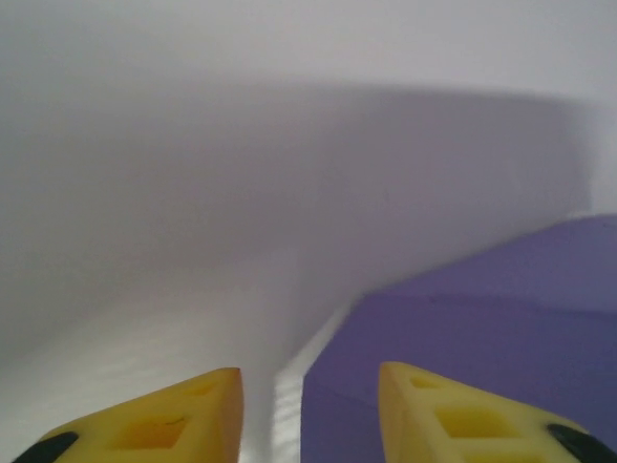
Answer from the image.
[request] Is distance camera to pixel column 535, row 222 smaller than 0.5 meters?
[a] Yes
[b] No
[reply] a
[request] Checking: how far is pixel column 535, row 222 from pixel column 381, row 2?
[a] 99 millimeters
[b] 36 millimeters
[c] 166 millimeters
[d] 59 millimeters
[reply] c
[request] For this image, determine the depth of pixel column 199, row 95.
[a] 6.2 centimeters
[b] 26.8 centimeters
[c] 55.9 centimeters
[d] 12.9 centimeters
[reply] d
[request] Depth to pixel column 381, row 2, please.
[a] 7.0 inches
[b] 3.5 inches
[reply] a
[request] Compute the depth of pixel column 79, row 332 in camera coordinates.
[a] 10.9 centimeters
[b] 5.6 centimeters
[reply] a
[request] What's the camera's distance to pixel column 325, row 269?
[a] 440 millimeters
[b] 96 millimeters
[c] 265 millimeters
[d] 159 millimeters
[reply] d
